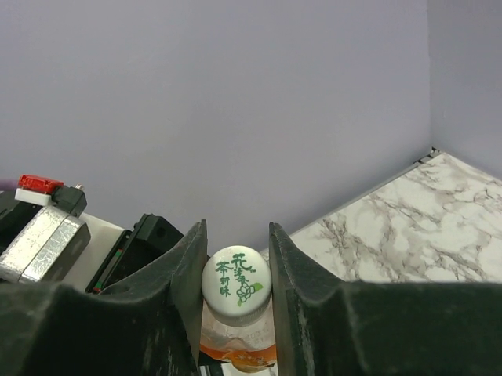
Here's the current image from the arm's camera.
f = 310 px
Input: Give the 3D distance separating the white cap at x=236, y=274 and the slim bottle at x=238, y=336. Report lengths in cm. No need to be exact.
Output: 6 centimetres.
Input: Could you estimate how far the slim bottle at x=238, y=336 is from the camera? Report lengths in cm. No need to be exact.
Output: 15 centimetres.
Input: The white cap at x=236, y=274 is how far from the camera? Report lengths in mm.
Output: 115 millimetres.
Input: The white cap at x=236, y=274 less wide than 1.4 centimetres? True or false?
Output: False.
